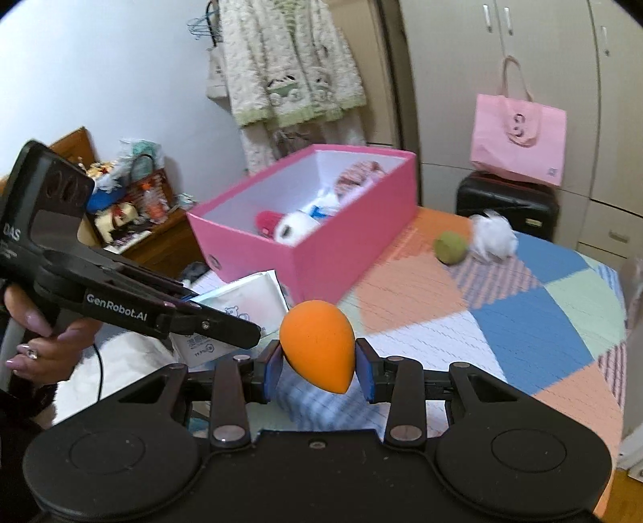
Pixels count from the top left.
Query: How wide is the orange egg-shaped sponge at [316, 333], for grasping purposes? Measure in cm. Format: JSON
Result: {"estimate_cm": 3}
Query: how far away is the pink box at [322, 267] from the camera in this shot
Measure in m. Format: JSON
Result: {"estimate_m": 0.31}
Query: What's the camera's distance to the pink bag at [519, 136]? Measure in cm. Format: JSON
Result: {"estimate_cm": 70}
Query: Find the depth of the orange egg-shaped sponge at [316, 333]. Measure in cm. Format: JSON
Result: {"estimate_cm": 14}
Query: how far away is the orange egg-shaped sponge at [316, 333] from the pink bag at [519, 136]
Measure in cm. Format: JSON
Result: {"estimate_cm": 97}
